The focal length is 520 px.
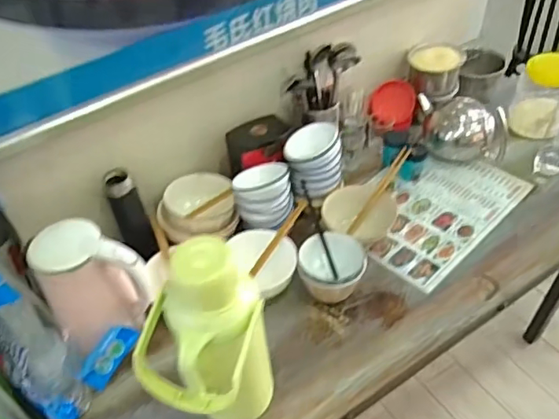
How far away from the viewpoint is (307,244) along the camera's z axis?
1042 millimetres

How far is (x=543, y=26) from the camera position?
2190 millimetres

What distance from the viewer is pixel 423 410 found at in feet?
5.412

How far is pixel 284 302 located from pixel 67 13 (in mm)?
621

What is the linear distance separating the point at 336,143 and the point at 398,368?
467mm

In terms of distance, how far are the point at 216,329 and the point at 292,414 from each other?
31.0 cm

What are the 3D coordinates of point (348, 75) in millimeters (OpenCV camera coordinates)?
(161, -306, 1285)

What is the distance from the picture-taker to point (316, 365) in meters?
0.944

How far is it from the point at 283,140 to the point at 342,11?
0.293m

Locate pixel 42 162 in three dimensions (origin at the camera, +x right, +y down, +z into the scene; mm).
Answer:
(-421, -80, 937)

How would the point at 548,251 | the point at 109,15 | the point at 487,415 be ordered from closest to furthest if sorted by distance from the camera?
the point at 109,15 < the point at 548,251 < the point at 487,415

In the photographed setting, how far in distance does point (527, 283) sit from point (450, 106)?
481mm

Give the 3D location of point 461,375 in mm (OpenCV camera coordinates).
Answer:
(616, 566, 1729)

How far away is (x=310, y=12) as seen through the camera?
110.7 centimetres

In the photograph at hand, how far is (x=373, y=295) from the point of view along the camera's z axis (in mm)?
1045

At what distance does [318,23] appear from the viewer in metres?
1.146

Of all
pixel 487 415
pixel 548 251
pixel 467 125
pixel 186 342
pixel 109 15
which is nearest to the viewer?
pixel 186 342

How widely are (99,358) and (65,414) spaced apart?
0.114 metres

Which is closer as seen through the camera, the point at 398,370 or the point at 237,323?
the point at 237,323

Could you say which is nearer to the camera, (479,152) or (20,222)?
(20,222)

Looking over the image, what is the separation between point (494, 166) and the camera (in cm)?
131.2

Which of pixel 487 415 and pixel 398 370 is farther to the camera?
pixel 487 415

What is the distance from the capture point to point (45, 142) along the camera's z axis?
92.9 cm
